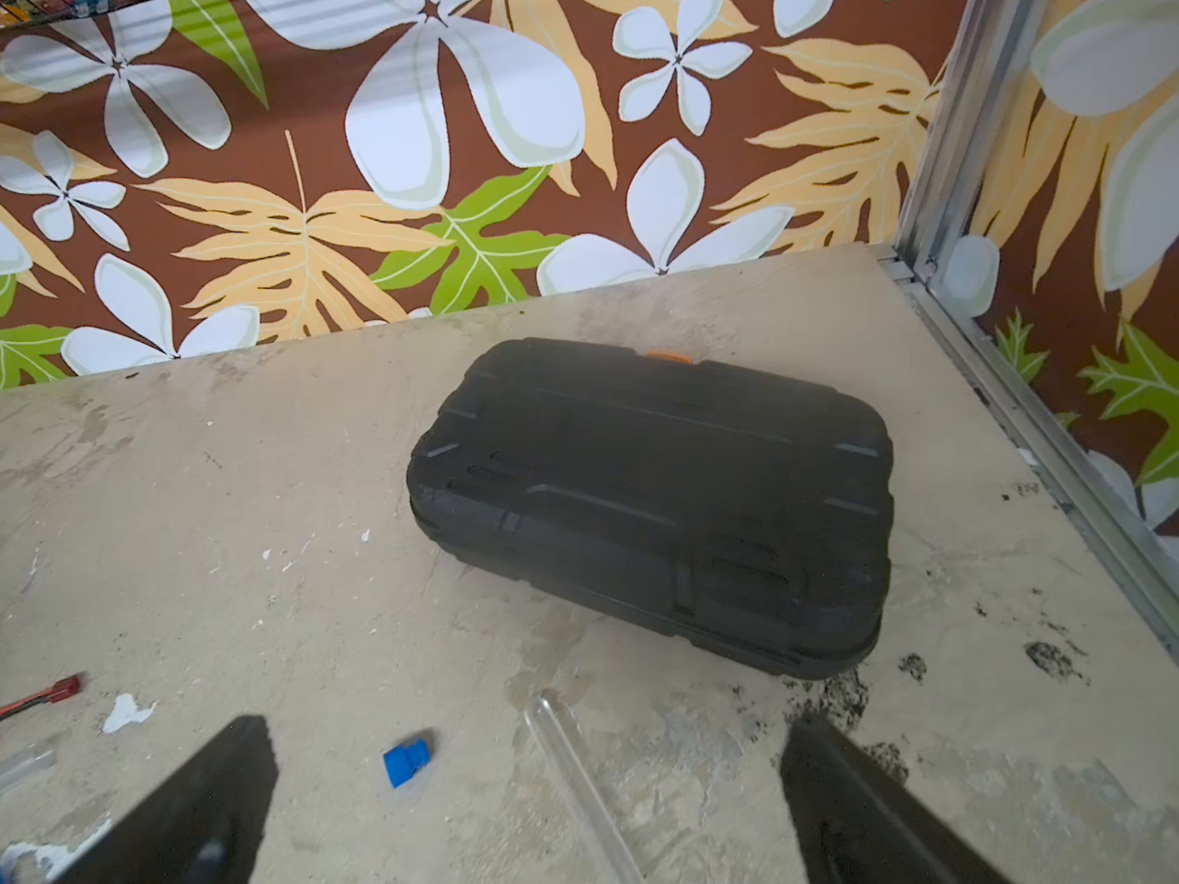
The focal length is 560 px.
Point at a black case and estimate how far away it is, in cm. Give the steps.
Pixel: (680, 494)
Edges: (417, 444), (886, 548)
Apparent size = √((886 - 417)² + (548 - 444)²) = 480 px
Physical size ≈ 23.9 cm
Depth = focal length · physical size / apparent size = 560 · 23.9 / 480 = 27.9 cm
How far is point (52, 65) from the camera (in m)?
0.402
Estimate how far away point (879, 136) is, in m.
0.445
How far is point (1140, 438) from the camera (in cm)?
33.7
